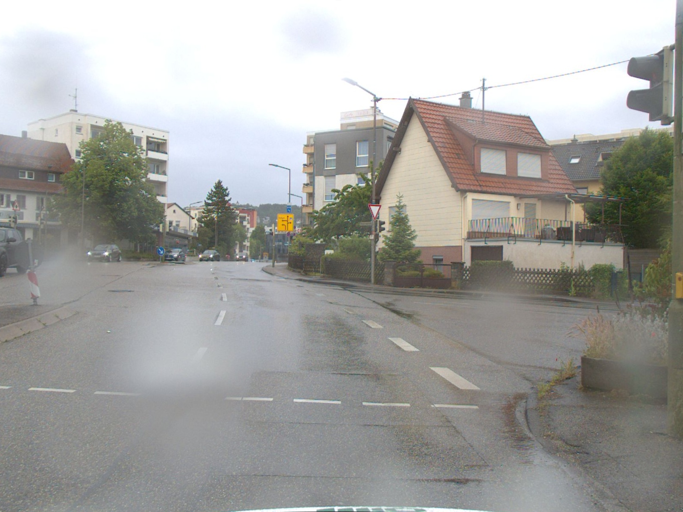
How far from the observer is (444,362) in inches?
388

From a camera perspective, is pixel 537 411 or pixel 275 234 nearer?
pixel 537 411

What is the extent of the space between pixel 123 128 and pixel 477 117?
46.3 metres

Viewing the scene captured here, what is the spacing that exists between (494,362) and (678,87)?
5165 mm

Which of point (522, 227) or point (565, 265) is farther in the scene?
point (522, 227)

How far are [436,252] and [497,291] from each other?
8013mm

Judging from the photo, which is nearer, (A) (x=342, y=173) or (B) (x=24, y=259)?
(B) (x=24, y=259)

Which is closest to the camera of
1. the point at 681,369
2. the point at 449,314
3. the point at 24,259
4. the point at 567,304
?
the point at 681,369

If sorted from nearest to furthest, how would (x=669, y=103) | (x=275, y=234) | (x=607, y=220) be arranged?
1. (x=669, y=103)
2. (x=607, y=220)
3. (x=275, y=234)

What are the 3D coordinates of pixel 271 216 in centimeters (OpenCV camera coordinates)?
(-635, -342, 6226)

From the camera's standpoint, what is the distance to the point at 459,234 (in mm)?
33025

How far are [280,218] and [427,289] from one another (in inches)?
1395

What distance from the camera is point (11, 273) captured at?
1405 cm

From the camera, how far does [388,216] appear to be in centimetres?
3837

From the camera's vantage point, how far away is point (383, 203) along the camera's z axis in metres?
38.8

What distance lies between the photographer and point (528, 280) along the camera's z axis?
1064 inches

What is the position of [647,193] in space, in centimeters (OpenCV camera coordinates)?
(1739, -339, 3928)

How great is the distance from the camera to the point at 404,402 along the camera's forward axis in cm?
698

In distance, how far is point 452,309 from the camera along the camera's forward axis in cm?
1808

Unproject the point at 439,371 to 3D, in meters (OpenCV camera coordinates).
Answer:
(1.27, 1.43, 8.97)

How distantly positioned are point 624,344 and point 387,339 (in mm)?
5078

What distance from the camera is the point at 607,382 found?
7211 millimetres

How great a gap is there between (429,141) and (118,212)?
151 feet
